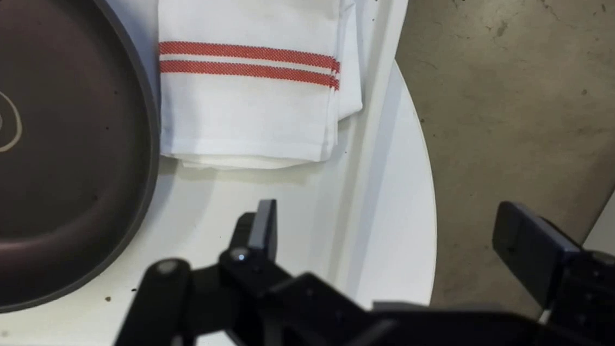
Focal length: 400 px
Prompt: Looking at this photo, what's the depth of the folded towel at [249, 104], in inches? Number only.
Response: 13.0

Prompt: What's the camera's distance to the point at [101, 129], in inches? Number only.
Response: 13.5

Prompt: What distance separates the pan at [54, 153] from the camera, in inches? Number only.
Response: 13.6

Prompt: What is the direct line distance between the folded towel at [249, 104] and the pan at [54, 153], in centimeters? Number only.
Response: 17.6

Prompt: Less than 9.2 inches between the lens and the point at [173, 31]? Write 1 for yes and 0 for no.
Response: 0

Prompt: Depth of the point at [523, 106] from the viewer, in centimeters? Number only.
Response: 109.3

